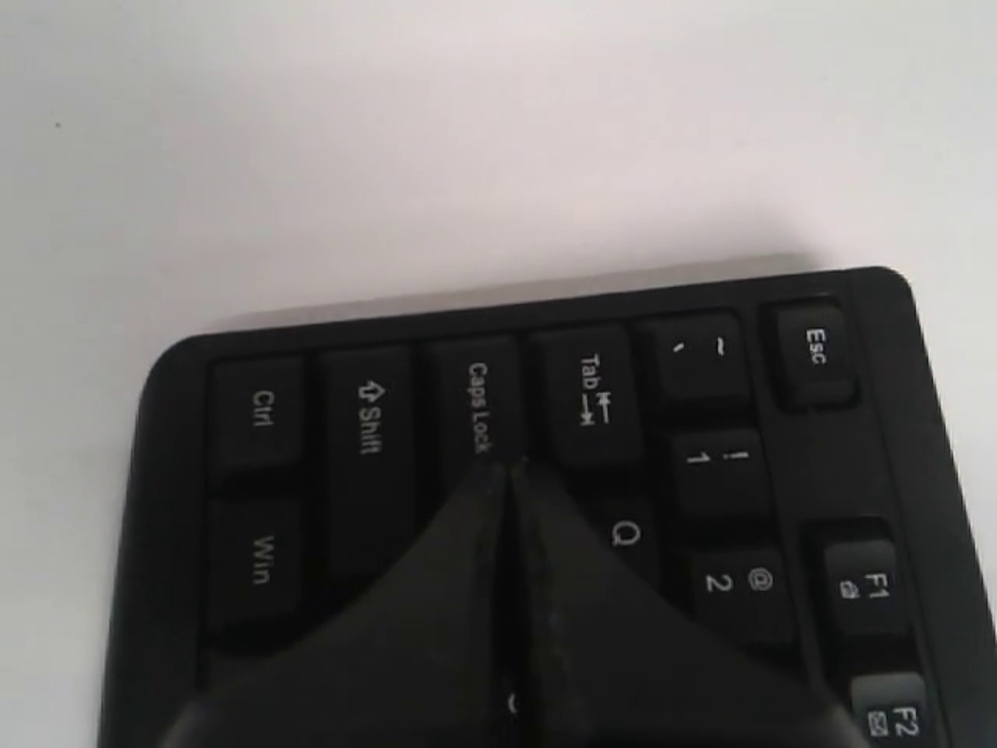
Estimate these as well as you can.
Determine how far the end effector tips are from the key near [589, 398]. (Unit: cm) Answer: 2.9
